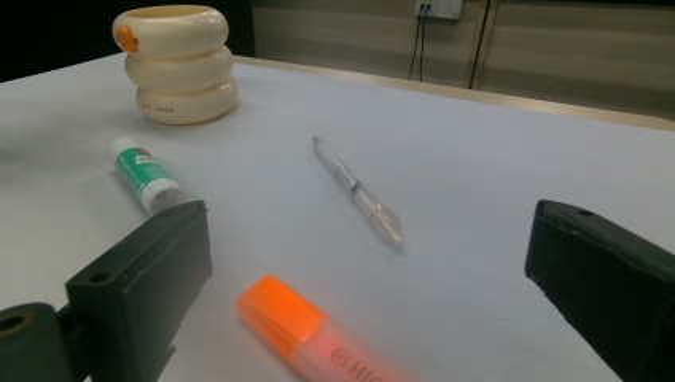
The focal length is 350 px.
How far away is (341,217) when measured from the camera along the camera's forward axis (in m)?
0.23

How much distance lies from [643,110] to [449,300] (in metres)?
1.53

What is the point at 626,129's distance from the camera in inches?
12.72

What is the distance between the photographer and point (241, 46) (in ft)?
4.44

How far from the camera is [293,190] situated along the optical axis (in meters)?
0.25

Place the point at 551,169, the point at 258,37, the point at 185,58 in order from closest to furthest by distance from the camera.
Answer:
the point at 551,169 → the point at 185,58 → the point at 258,37

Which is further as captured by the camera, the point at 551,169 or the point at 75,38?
the point at 75,38

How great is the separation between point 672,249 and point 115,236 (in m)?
0.33

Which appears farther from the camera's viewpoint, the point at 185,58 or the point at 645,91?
the point at 645,91

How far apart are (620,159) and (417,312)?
0.781 feet

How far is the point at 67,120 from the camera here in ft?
1.19

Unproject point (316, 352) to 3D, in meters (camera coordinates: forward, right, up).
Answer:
(0.138, -0.008, -0.065)

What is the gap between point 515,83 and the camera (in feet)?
4.50

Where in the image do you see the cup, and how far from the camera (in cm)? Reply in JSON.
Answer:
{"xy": [175, 64], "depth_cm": 31.0}

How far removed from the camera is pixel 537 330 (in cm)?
16.1

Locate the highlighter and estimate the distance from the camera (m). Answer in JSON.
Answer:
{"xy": [319, 335], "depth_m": 0.143}

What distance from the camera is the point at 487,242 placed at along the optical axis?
20.7 cm

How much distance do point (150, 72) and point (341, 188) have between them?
20.8 cm

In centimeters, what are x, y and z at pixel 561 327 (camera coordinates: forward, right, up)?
(16.2, 10.6, -6.4)
